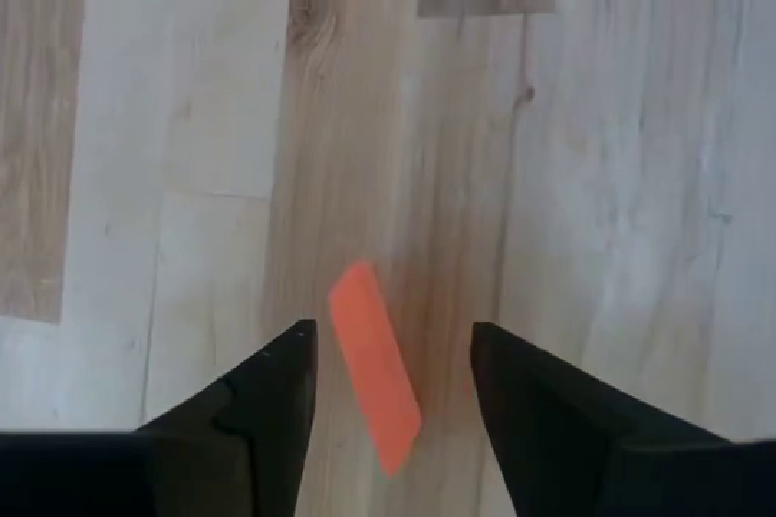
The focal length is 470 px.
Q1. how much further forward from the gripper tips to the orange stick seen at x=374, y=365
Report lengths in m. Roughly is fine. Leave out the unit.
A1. 0.03

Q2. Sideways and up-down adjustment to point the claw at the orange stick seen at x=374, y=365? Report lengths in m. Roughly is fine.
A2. left: 0.00 / down: 0.03

